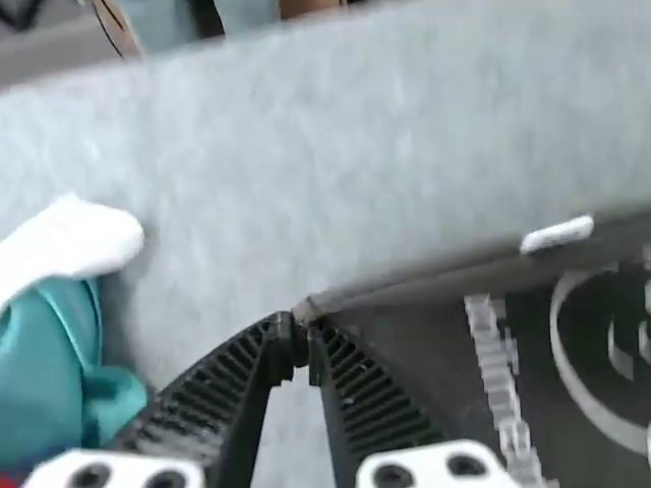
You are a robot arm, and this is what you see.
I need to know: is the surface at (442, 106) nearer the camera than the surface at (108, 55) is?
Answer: yes
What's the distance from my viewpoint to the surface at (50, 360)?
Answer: 21.8 cm
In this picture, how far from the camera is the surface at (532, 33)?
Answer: 27.0 cm
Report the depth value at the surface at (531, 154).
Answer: 24.8 cm
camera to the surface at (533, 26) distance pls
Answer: 27.2 cm
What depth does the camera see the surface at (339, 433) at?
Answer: 8.3 cm
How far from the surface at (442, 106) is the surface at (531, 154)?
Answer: 5.5 cm
